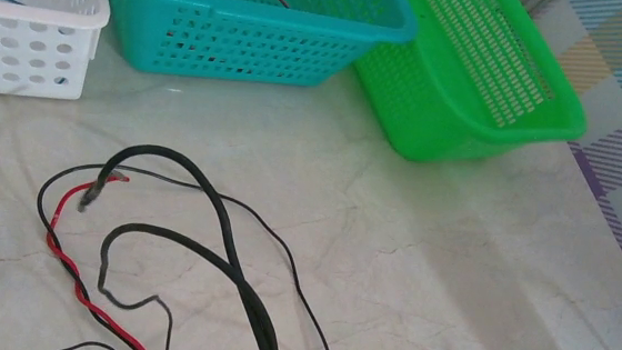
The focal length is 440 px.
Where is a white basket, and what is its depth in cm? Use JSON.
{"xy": [33, 50], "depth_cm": 25.6}
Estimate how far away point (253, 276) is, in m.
0.326
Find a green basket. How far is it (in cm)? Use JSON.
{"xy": [478, 89], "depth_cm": 58.0}
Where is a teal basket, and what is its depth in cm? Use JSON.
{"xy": [184, 22], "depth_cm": 28.9}
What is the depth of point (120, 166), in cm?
31.2
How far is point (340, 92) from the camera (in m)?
0.466
